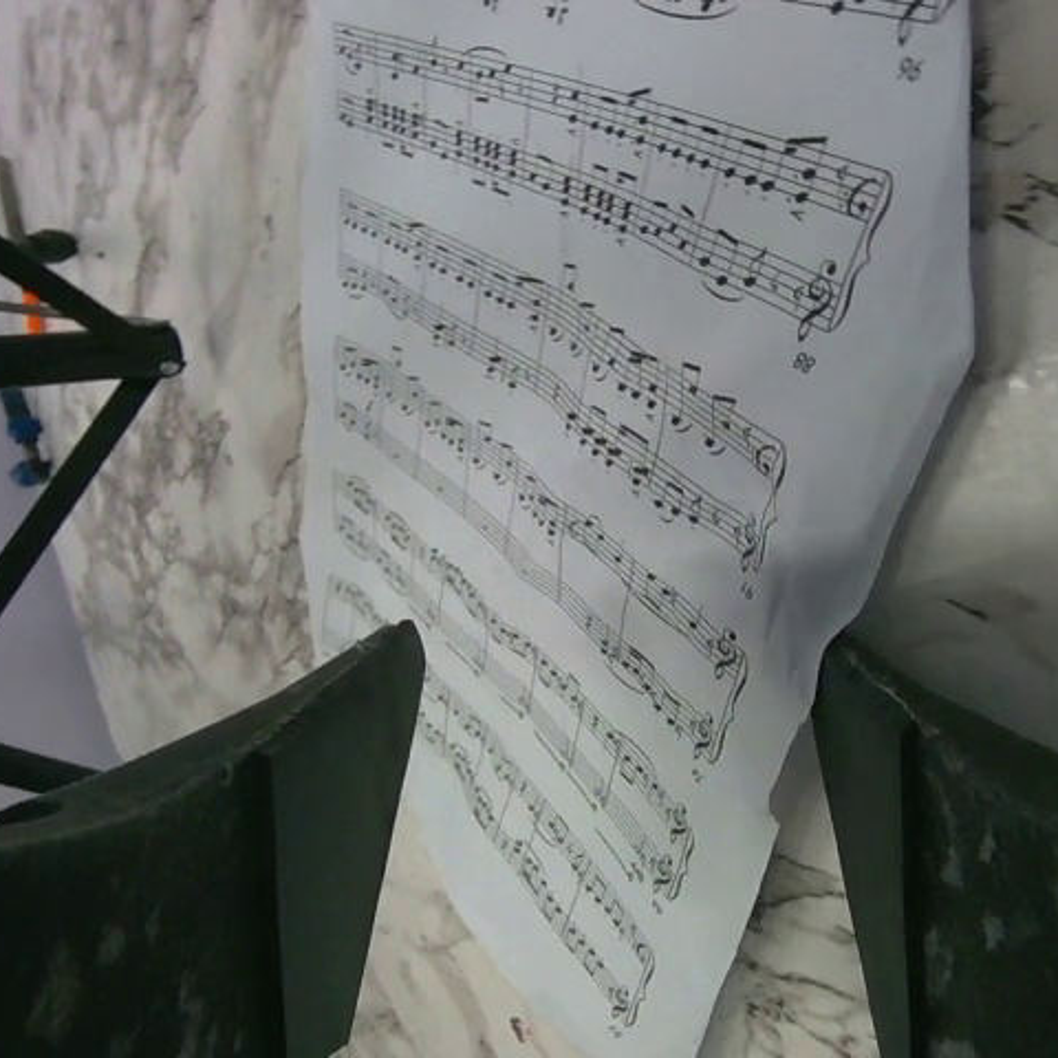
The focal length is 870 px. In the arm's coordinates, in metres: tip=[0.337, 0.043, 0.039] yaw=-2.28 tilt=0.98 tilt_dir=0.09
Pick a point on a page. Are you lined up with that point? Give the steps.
Page: at (635, 298)
Where the gripper would land if lowered vertically: (711, 613)
Offset right in the image ≈ -0.020 m
Offset up in the image ≈ 0.059 m
Image right, in the arm's axes = (cos(yaw), sin(yaw)) = (cos(-2.28), sin(-2.28)) = (-0.651, -0.759)
Image up, in the arm's axes = (-sin(yaw), cos(yaw)) = (0.759, -0.651)
Move = offset right × image right + offset up × image up = -0.020 × (-0.651, -0.759) + 0.059 × (0.759, -0.651) = (0.058, -0.023) m
Target = tip + move = (0.337, 0.043) + (0.058, -0.023) = (0.395, 0.020) m
Length of the move = √(0.058² + (-0.023)²) = 0.062 m
Lined up (within 0.02 m)? 0.062 ≥ 0.02, so no
